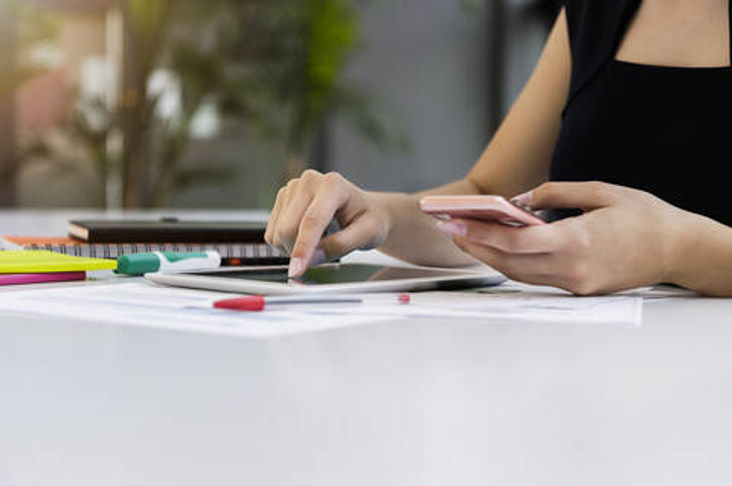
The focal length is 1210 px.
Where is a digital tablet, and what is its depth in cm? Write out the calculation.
Position in the image: (328, 279)
Endpoints: (148, 279), (502, 279)
Apparent size = 502 − 148 = 354 px
Physical size ≈ 25.4 cm
Depth = focal length × physical size / apparent size = 1210 × 25.4 / 354 = 86.8 cm
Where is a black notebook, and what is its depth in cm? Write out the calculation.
Position in the image: (166, 230)
Endpoints: (69, 230), (263, 232)
Apparent size = √((263 − 69)² + (232 − 230)²) = 194 px
Physical size ≈ 17.0 cm
Depth = focal length × physical size / apparent size = 1210 × 17.0 / 194 = 106.0 cm
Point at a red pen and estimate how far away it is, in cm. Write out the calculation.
Position in the image: (295, 300)
Endpoints: (214, 303), (410, 297)
Apparent size = √((410 − 214)² + (303 − 297)²) = 196 px
Physical size ≈ 11.8 cm
Depth = focal length × physical size / apparent size = 1210 × 11.8 / 196 = 72.8 cm
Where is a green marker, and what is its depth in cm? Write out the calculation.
Position in the image: (166, 262)
Endpoints: (118, 265), (220, 259)
Apparent size = √((220 − 118)² + (265 − 259)²) = 102 px
Physical size ≈ 8.1 cm
Depth = focal length × physical size / apparent size = 1210 × 8.1 / 102 = 96.1 cm
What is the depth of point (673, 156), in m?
1.159
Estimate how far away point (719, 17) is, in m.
1.173
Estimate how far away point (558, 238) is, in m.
0.796
